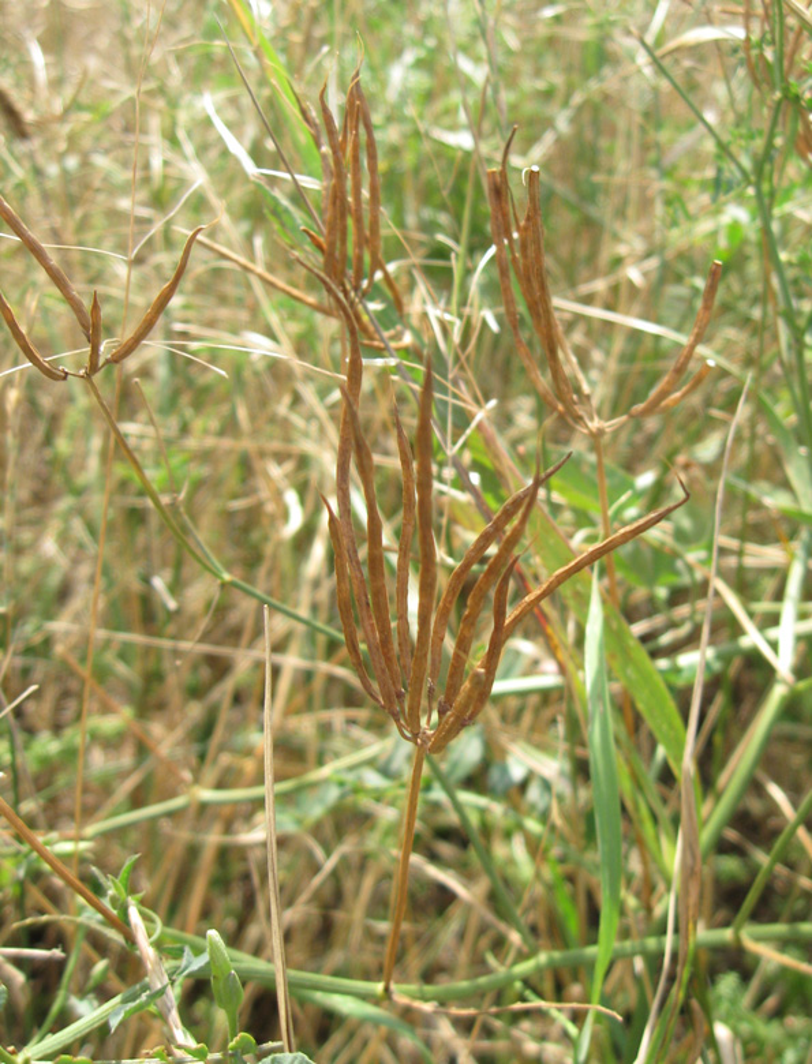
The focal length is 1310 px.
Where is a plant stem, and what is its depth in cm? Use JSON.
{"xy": [403, 868], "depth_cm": 24.8}
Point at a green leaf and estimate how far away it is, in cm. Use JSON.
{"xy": [616, 644], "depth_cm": 30.6}
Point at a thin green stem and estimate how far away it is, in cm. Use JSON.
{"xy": [483, 857], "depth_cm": 30.6}
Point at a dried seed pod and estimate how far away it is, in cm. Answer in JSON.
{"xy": [426, 551], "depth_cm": 21.4}
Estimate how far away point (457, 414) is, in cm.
31.6
